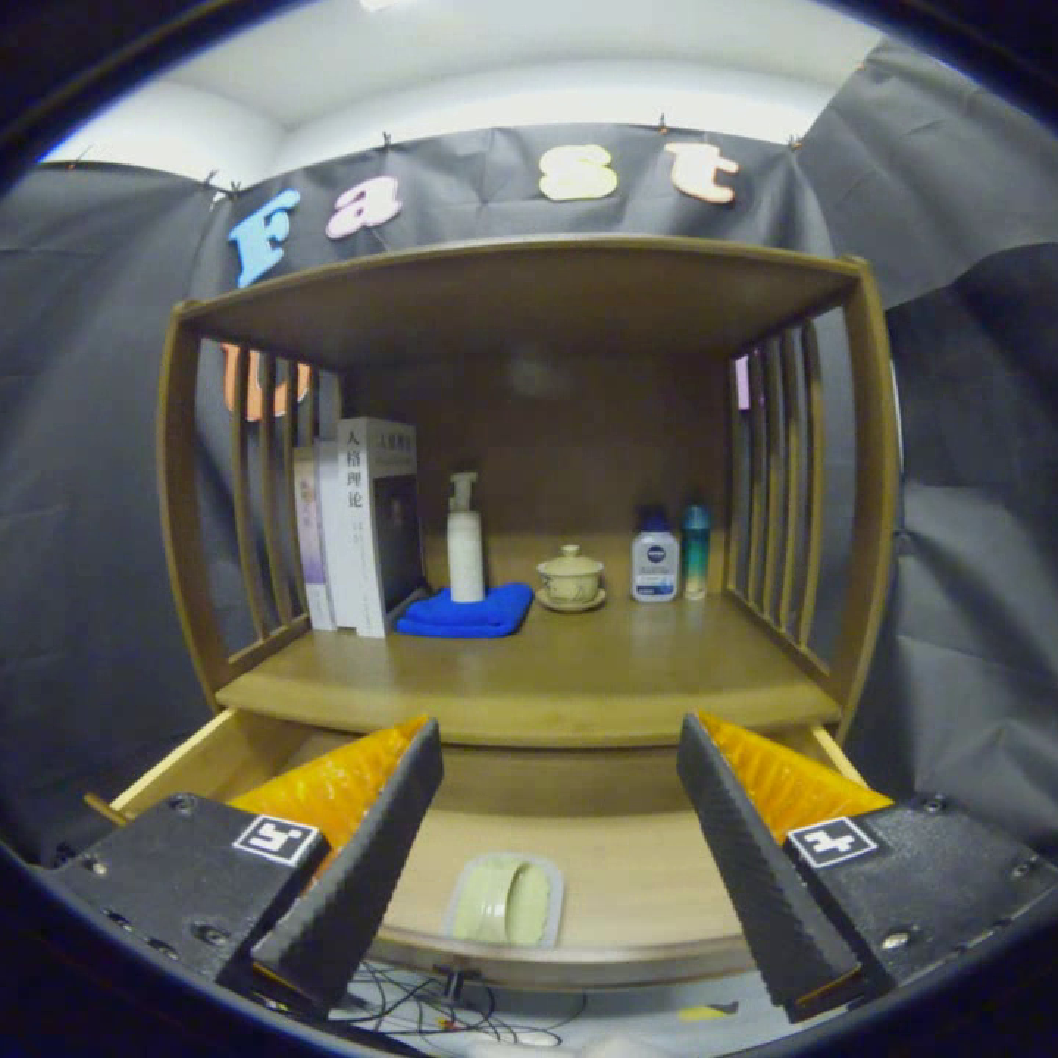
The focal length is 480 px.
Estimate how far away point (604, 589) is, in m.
0.649
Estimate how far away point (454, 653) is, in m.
0.456
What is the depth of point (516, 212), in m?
0.850
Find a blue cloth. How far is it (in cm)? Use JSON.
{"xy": [444, 619], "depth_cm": 50.6}
